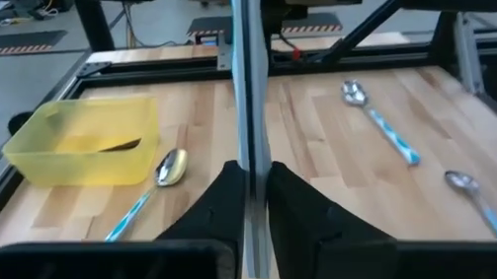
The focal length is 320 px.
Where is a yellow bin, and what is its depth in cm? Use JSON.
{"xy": [70, 140], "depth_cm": 51.9}
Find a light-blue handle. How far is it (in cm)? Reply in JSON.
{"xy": [413, 159], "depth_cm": 42.4}
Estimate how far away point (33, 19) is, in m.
3.729
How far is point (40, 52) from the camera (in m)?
2.988
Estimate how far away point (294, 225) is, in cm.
6.8
